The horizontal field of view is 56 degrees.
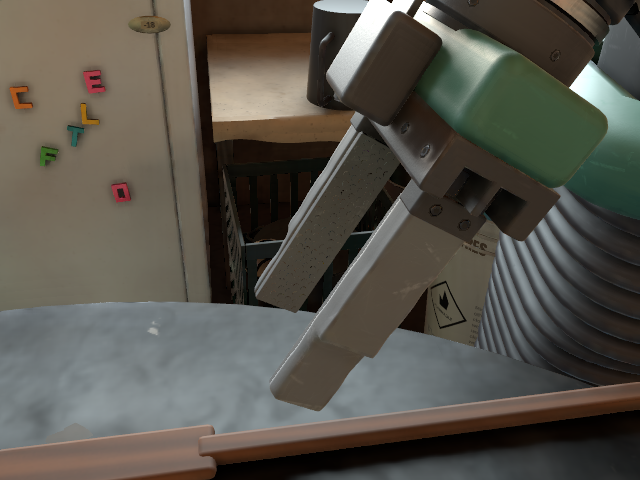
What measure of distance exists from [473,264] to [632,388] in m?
0.771

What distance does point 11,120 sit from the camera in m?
1.156

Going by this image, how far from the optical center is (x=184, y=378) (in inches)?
14.21

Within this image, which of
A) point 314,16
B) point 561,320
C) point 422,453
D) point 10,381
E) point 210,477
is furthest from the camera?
point 314,16

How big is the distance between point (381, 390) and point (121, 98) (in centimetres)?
98.8

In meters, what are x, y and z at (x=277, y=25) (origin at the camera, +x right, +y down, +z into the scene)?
(-0.126, -0.636, 1.774)

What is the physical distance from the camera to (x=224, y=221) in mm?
1546

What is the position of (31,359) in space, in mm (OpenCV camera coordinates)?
(-179, 74, 371)

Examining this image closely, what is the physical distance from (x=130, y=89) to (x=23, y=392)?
922 mm

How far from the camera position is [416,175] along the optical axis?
187 mm

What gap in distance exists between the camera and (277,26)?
1.776 meters

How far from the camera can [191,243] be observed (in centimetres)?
137.2

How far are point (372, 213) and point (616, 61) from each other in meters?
0.892

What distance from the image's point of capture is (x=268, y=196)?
2074 millimetres

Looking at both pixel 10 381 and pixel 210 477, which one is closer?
pixel 210 477

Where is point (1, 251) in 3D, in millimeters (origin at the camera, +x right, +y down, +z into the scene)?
(-691, 25, 1299)

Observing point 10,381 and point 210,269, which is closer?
point 10,381

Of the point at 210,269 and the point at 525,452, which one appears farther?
the point at 210,269

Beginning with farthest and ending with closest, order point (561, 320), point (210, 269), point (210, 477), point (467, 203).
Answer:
point (210, 269) > point (561, 320) > point (210, 477) > point (467, 203)

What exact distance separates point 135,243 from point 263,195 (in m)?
0.771

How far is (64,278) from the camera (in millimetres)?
1362

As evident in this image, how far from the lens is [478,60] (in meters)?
0.180

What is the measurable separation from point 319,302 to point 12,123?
0.708 m
